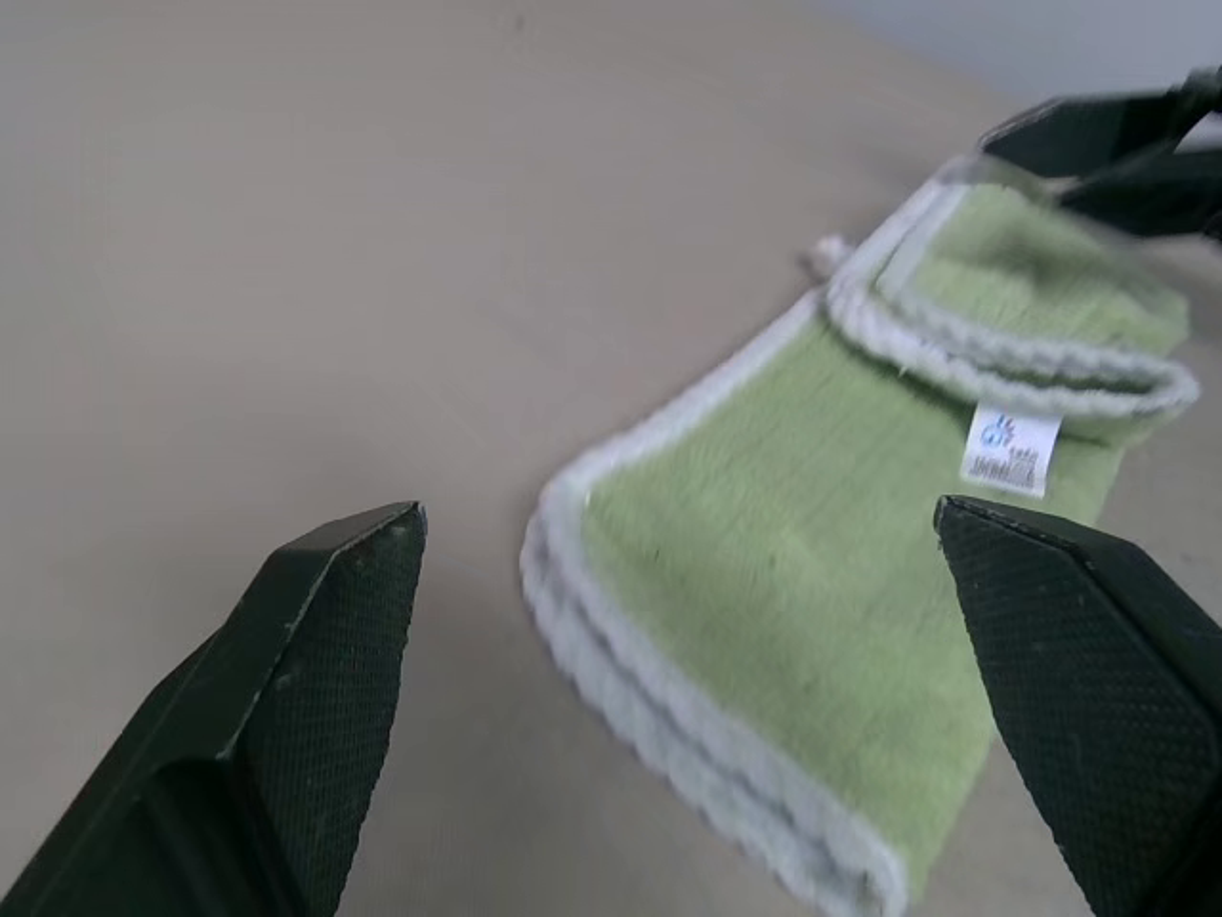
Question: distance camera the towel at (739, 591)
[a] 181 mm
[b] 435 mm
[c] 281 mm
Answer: a

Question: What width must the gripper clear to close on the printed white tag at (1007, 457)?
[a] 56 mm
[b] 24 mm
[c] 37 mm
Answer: b

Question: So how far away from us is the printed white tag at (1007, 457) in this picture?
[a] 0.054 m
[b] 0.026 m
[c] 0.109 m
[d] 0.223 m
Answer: d

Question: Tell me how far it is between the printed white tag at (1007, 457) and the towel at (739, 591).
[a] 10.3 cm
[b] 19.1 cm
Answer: a

